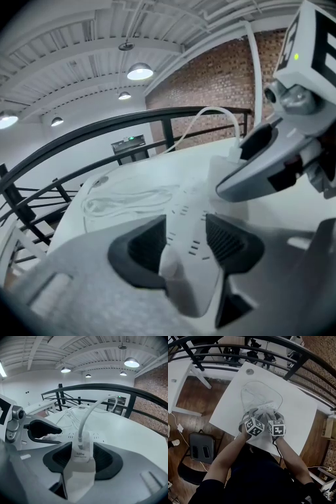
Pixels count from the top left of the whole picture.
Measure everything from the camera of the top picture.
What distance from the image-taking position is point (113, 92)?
12.543 feet

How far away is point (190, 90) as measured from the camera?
81.57 inches

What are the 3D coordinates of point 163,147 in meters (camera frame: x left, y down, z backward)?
(0.240, -0.948, -4.633)

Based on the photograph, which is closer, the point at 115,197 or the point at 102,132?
the point at 115,197

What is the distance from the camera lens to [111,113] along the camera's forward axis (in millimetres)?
4113

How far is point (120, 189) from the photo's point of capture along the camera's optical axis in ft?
0.84

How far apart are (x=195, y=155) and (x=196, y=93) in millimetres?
2423

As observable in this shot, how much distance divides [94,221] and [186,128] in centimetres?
302.0

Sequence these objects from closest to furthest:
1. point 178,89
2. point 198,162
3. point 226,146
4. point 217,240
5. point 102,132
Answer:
point 217,240, point 198,162, point 226,146, point 102,132, point 178,89

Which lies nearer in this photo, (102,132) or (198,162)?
(198,162)

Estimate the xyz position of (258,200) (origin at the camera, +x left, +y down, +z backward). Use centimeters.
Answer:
(-15.3, 5.7, -12.4)

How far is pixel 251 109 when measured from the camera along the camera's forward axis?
1.13m

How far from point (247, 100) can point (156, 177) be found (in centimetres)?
194.1

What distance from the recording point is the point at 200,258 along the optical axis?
0.07 meters

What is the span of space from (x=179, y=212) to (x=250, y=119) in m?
1.95

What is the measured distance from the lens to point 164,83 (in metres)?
2.79

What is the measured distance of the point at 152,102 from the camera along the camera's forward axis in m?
4.06
